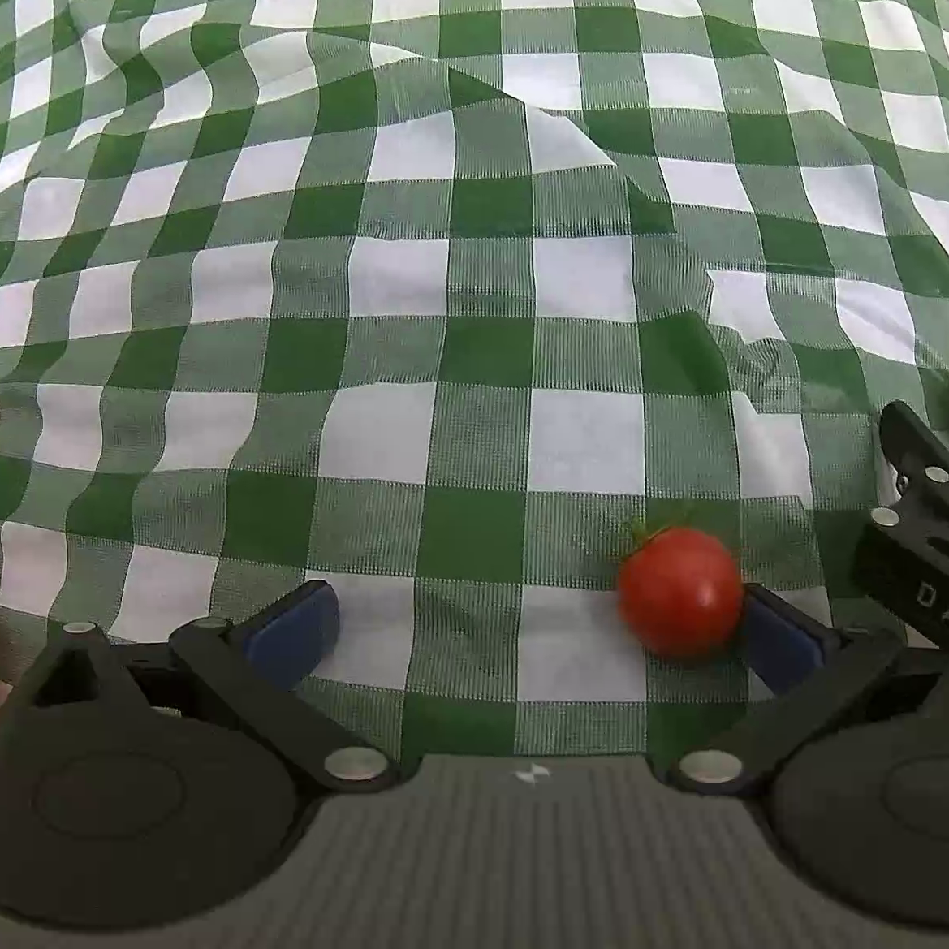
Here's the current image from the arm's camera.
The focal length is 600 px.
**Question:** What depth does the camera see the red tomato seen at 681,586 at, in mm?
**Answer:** The red tomato seen at 681,586 sits about 131 mm away.

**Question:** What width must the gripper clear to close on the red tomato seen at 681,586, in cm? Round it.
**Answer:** That'd be about 3 cm.

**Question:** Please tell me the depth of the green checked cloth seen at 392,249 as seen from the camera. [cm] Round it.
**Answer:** It's about 19 cm away.

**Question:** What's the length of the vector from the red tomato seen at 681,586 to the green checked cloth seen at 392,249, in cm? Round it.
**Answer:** About 14 cm apart.

